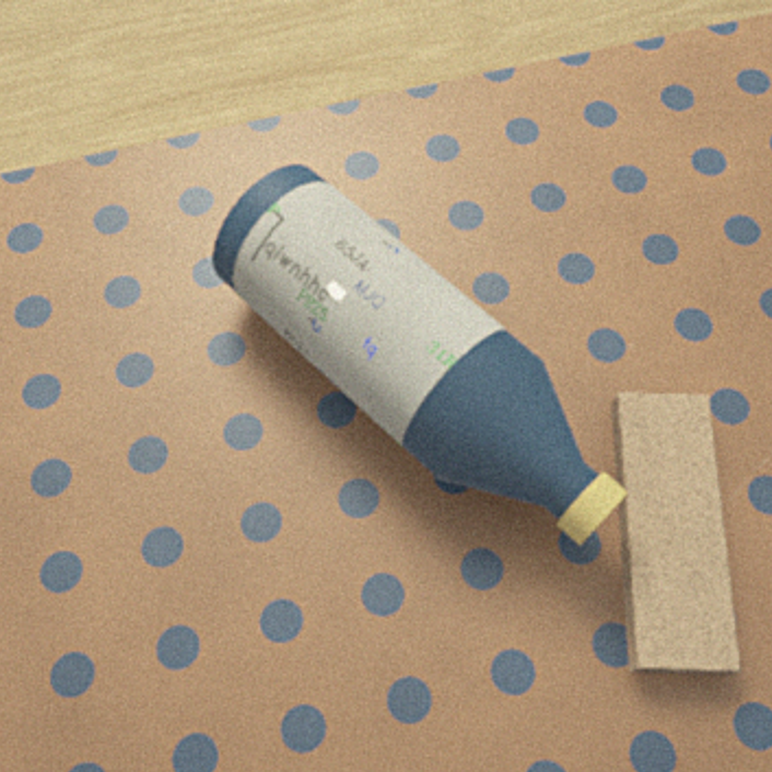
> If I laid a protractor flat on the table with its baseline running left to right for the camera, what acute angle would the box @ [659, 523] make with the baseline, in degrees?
88
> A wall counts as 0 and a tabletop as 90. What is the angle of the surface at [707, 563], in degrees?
90
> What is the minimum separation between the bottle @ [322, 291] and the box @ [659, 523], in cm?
1
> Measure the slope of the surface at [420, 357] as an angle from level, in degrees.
19
